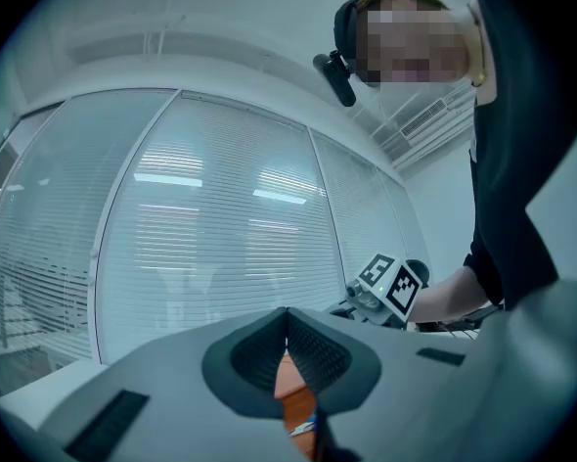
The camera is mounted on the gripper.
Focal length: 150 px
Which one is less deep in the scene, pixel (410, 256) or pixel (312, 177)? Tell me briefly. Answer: Pixel (312, 177), it seems.
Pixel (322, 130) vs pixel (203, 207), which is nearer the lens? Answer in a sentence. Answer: Pixel (203, 207) is nearer.
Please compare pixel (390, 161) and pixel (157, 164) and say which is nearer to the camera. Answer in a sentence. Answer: Pixel (157, 164) is in front.
